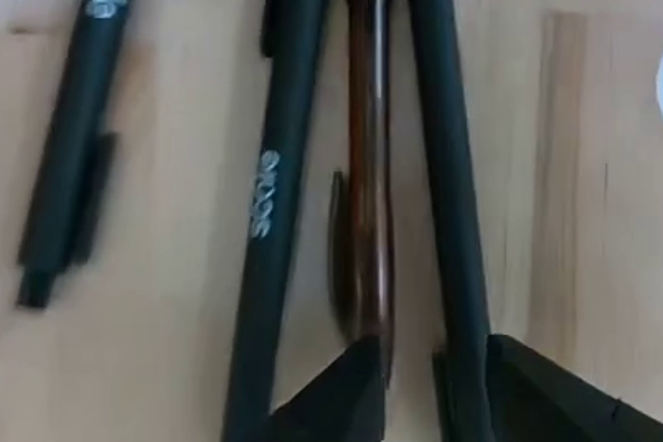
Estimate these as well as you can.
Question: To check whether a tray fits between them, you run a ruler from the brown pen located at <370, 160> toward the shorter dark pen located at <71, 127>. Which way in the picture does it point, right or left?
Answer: left

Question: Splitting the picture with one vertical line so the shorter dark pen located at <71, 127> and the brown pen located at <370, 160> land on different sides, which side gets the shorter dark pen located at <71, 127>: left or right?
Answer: left

